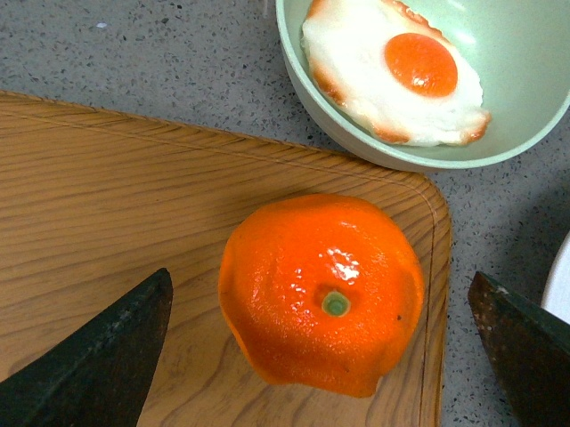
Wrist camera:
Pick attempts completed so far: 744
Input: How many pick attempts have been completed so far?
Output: So far, 744 pick attempts have been completed.
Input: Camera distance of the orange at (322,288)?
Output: Looks like 105mm.
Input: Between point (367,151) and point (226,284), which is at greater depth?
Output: Probably point (367,151).
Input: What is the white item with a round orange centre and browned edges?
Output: A fried egg, possibly a toy one.
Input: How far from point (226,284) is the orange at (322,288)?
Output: Best guess: 34mm.
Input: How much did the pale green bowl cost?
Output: I can't tell the bowl's price from the photo.
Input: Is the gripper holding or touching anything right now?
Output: No, the gripper's dark fingers are open and don't appear to be holding anything.
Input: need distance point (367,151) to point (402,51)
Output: The distance is about 68mm.
